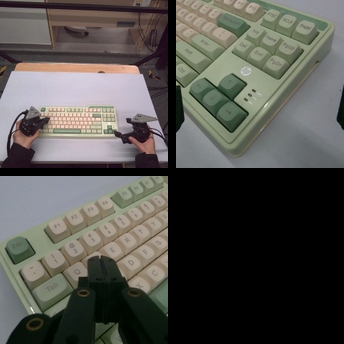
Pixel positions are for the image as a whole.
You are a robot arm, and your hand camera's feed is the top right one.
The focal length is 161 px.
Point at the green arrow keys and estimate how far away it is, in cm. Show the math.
Position in the image: (218, 96)
Edges: (209, 111), (240, 80)
Apparent size = sqrt((240 - 209)^2 + (111 - 80)^2) = 44 px
Physical size ≈ 3.6 cm
Depth = focal length * physical size / apparent size = 161 * 3.6 / 44 = 13.2 cm
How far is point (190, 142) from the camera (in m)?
0.14
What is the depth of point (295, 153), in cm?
12.2
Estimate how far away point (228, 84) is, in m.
0.13
